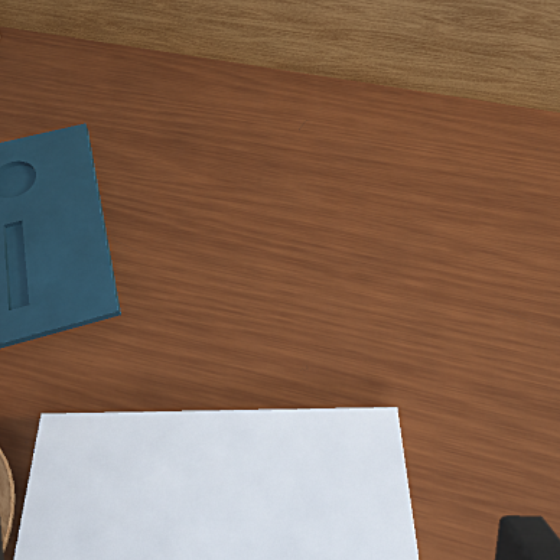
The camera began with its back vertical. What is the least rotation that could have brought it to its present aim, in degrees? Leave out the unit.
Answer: 64
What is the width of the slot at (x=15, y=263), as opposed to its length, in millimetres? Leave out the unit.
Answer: 16
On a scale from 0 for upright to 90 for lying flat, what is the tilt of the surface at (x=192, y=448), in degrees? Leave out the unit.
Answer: 90
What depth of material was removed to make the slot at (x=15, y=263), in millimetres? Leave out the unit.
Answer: 5
